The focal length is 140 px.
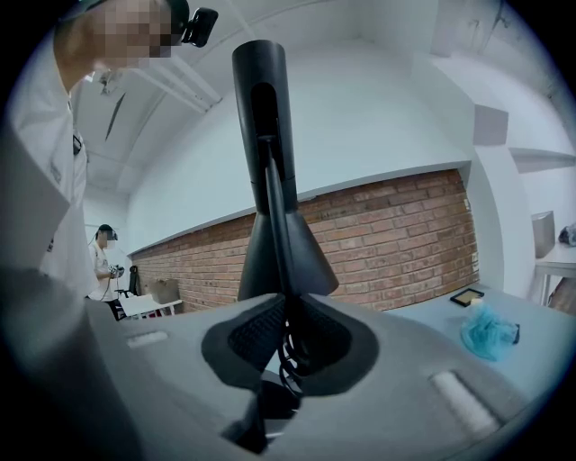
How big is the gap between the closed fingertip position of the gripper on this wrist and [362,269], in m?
0.665

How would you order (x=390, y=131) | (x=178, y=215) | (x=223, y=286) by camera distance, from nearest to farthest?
(x=390, y=131)
(x=223, y=286)
(x=178, y=215)

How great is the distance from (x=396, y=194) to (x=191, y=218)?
1401 mm

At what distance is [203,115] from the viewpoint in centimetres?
111.9

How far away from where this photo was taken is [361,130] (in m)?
0.555

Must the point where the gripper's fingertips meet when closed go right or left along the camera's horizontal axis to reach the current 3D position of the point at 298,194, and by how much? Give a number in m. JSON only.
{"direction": "right", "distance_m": 0.048}

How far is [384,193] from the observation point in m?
0.617

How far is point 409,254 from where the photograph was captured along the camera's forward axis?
55.0cm

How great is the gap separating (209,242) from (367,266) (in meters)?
1.138

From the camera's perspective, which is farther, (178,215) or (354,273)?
(178,215)

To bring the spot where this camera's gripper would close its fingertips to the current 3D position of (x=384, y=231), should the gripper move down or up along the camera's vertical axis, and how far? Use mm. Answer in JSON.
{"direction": "up", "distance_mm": 33}

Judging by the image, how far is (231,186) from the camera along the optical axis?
2.663 feet

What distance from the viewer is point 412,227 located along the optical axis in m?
0.555

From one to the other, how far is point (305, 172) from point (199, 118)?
160.2 cm

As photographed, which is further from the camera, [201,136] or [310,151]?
[201,136]

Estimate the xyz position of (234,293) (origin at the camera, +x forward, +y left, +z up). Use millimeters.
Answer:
(894, 405, -475)

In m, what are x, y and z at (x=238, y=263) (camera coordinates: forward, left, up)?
(0.898, 0.356, -0.248)

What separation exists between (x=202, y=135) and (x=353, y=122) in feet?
4.405

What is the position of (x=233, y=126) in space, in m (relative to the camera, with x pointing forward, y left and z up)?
(0.883, 0.447, 0.803)

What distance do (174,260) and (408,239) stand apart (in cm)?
204.6

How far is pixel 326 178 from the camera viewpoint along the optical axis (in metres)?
0.607

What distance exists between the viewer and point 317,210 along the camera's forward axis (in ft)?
2.426

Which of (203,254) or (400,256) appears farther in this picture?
(203,254)

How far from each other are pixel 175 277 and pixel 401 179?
2166 millimetres

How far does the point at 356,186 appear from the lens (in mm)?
669

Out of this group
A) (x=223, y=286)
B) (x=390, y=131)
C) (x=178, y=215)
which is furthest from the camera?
(x=178, y=215)

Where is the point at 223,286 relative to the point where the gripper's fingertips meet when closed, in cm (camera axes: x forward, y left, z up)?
(83.0, 50.3, -40.0)
